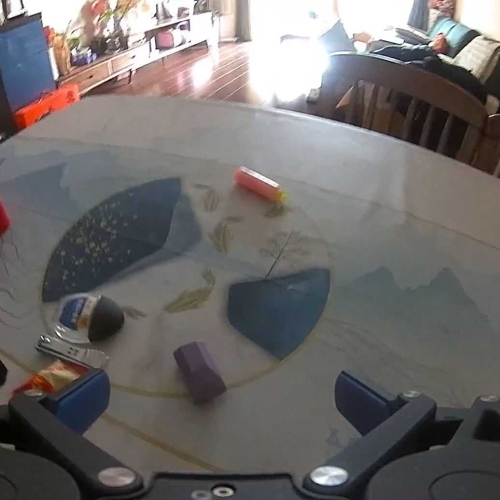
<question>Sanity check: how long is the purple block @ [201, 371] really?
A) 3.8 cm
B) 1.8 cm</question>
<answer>A) 3.8 cm</answer>
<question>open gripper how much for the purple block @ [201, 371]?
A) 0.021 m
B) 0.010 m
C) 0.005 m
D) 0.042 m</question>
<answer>A) 0.021 m</answer>
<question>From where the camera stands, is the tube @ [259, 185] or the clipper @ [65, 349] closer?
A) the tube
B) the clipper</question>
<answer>B) the clipper</answer>
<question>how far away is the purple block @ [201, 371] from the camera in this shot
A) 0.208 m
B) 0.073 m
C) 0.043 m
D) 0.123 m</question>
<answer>A) 0.208 m</answer>
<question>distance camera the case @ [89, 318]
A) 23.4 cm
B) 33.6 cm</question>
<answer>A) 23.4 cm</answer>
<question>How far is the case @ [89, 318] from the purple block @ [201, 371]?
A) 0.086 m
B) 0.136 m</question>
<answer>A) 0.086 m</answer>
